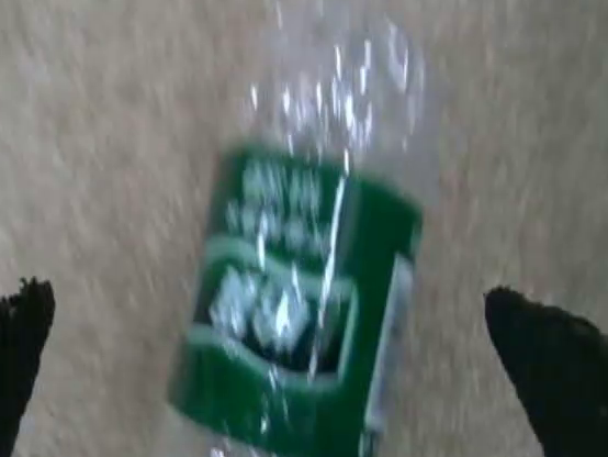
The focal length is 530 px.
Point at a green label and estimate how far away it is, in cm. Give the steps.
Pixel: (303, 294)
Opposite edges: (199, 287), (394, 331)
Span in pixels = √((394 − 199)² + (331 − 287)²) = 200 px
Real span ≈ 5.1 cm
Distance from the camera = focal length × real span ÷ span in pixels = 530 × 5.1 ÷ 200 = 13.5 cm
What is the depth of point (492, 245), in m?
0.19
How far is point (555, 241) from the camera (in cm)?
19.0
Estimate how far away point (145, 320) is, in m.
0.19
